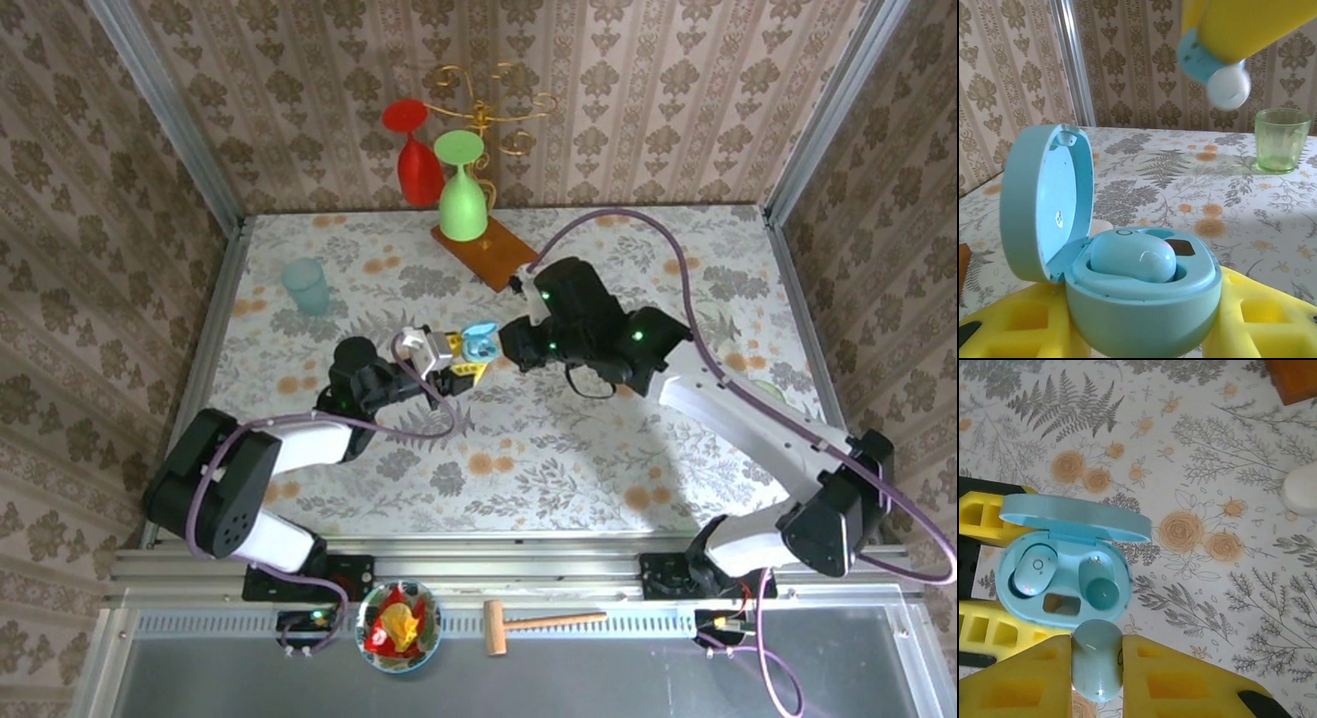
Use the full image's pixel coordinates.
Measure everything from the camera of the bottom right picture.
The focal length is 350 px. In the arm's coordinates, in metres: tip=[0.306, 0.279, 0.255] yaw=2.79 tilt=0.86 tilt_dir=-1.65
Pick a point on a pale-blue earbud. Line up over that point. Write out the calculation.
Pale-blue earbud: pixel (1098, 653)
Spot straight below the gripper: (1096, 653)
Gap right in the image ≈ 0.003 m
Gap up in the image ≈ 0.000 m
Image right, in the arm's axes = (cos(yaw), sin(yaw)) = (cos(2.79), sin(2.79)) = (-0.939, 0.344)
Image up, in the arm's axes = (-sin(yaw), cos(yaw)) = (-0.344, -0.939)
Move = gap right · image right + gap up · image up = 0.003 · (-0.939, 0.344) + 0.000 · (-0.344, -0.939) = (-0.003, 0.001) m
Goal = tip + move = (0.306, 0.279) + (-0.003, 0.001) = (0.303, 0.280) m
Length of the move = √((-0.003)² + 0.001²) = 0.003 m
Lined up to begin with (within 0.02 m)? 0.003 < 0.02, so yes
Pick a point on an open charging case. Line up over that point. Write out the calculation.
Open charging case: pixel (1112, 575)
Spot straight below the gripper: (1096, 653)
Gap right in the image ≈ -0.008 m (measured parallel to the ground, though from here the point appears right of the landing spot)
Gap up in the image ≈ 0.033 m
Image right, in the arm's axes = (cos(yaw), sin(yaw)) = (cos(2.79), sin(2.79)) = (-0.939, 0.344)
Image up, in the arm's axes = (-sin(yaw), cos(yaw)) = (-0.344, -0.939)
Move = gap right · image right + gap up · image up = -0.008 · (-0.939, 0.344) + 0.033 · (-0.344, -0.939) = (-0.004, -0.034) m
Goal = tip + move = (0.306, 0.279) + (-0.004, -0.034) = (0.302, 0.245) m
Length of the move = √((-0.004)² + (-0.034)²) = 0.034 m
Lined up to begin with (within 0.02 m)? 0.034 ≥ 0.02, so no
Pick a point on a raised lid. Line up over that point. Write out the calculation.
Raised lid: pixel (1076, 517)
Spot straight below the gripper: (1096, 653)
Gap right in the image ≈ -0.009 m
Gap up in the image ≈ 0.044 m
Image right, in the arm's axes = (cos(yaw), sin(yaw)) = (cos(2.79), sin(2.79)) = (-0.939, 0.344)
Image up, in the arm's axes = (-sin(yaw), cos(yaw)) = (-0.344, -0.939)
Move = gap right · image right + gap up · image up = -0.009 · (-0.939, 0.344) + 0.044 · (-0.344, -0.939) = (-0.007, -0.044) m
Goal = tip + move = (0.306, 0.279) + (-0.007, -0.044) = (0.299, 0.235) m
Length of the move = √((-0.007)² + (-0.044)²) = 0.045 m
Lined up to begin with (within 0.02 m)? 0.045 ≥ 0.02, so no
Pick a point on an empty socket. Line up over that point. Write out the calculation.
Empty socket: pixel (1099, 589)
Spot straight below the gripper: (1096, 653)
Gap right in the image ≈ -0.013 m
Gap up in the image ≈ 0.028 m
Image right, in the arm's axes = (cos(yaw), sin(yaw)) = (cos(2.79), sin(2.79)) = (-0.939, 0.344)
Image up, in the arm's axes = (-sin(yaw), cos(yaw)) = (-0.344, -0.939)
Move = gap right · image right + gap up · image up = -0.013 · (-0.939, 0.344) + 0.028 · (-0.344, -0.939) = (0.003, -0.031) m
Goal = tip + move = (0.306, 0.279) + (0.003, -0.031) = (0.309, 0.248) m
Length of the move = √(0.003² + (-0.031)²) = 0.031 m
Lined up to begin with (within 0.02 m)? 0.031 ≥ 0.02, so no
